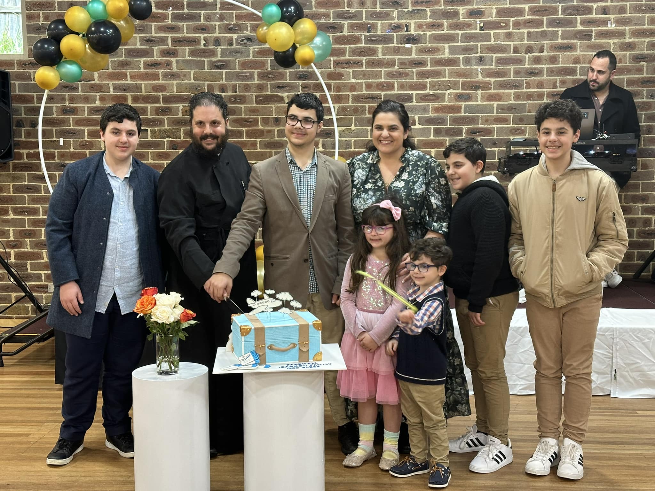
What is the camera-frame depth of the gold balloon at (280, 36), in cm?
432.4
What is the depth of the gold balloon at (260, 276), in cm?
366.4
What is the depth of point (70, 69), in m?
4.430
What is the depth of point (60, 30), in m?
4.359
